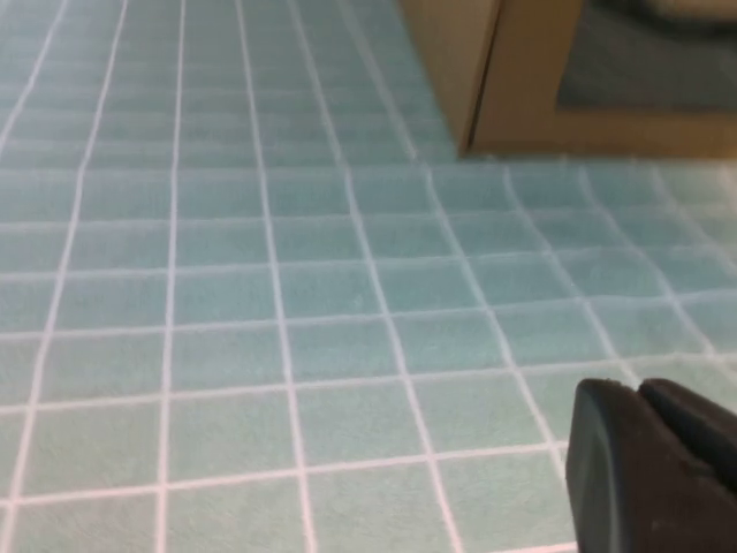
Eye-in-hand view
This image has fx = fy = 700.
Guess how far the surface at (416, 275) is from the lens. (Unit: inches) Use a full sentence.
The surface at (416, 275) has a depth from the camera of 8.5 inches.
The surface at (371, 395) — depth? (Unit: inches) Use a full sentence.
The camera is separated from the surface at (371, 395) by 7.0 inches.
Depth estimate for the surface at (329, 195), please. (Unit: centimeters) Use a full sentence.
Relative to the camera, the surface at (329, 195) sits at a depth of 24.8 centimeters.
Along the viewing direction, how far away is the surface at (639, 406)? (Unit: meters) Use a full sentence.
Along the camera's viewing axis, the surface at (639, 406) is 0.104 meters out.
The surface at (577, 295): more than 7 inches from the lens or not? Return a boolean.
true
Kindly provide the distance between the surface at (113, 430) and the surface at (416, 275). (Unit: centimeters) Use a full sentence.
The surface at (416, 275) lies at a distance from the surface at (113, 430) of about 9.8 centimeters.
